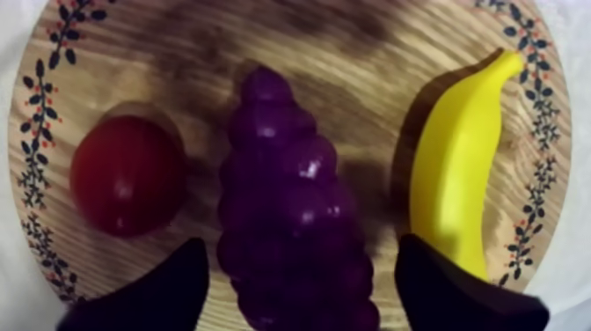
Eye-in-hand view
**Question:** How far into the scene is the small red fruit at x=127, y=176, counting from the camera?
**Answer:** 109 mm

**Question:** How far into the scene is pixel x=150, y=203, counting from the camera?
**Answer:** 115 mm

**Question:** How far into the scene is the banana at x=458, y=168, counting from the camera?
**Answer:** 125 mm

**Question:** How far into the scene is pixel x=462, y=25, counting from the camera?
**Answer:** 132 mm

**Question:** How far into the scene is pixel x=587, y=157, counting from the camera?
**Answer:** 167 mm

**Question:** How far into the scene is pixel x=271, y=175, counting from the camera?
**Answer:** 108 mm

